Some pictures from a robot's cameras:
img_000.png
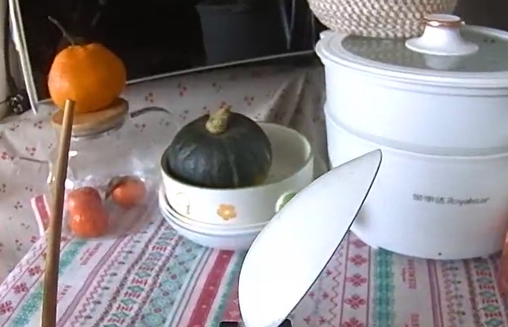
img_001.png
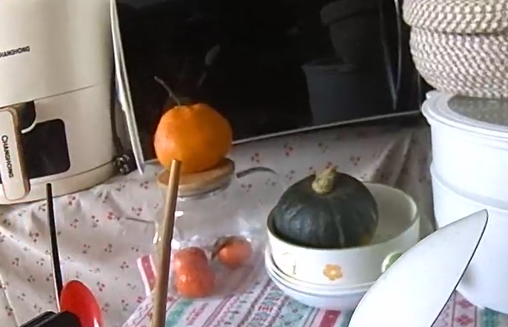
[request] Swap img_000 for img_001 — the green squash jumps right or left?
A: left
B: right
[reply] B
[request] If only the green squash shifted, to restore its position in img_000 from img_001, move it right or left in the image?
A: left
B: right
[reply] A
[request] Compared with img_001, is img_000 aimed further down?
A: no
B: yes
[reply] B
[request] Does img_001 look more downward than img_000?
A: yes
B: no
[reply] B
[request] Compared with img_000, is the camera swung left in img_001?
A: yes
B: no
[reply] A
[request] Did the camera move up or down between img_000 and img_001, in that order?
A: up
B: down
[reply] A
